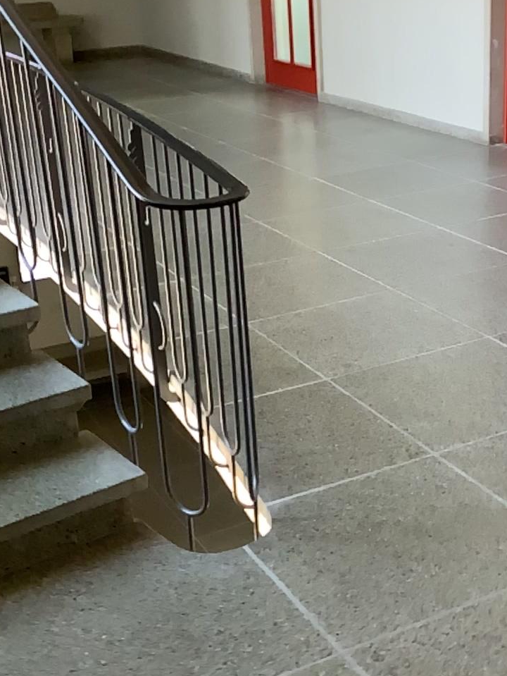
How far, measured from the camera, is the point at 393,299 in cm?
451

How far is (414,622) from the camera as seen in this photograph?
252 centimetres

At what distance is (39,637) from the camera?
2571 mm

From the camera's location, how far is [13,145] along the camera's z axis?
3.31 m

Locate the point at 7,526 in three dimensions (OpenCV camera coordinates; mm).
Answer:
(-602, 463, 2818)

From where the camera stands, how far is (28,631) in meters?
2.59

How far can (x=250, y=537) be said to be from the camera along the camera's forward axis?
2.91m

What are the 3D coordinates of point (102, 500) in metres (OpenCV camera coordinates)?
(-0.39, 0.42, 2.95)

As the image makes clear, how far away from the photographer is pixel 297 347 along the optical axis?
4.11 m

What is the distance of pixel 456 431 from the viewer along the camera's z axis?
3387 millimetres

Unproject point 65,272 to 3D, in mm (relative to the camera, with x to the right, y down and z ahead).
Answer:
(-517, -180, 3146)

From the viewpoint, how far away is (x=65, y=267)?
315 centimetres
